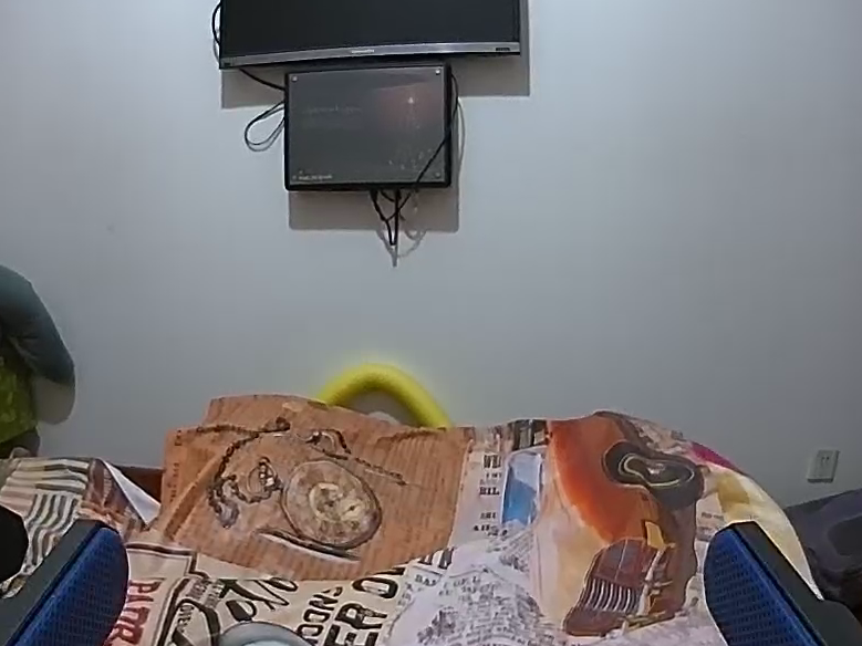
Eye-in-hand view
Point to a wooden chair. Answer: Not in this picture.
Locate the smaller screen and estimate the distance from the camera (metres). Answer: x=369, y=125, 1.5 metres
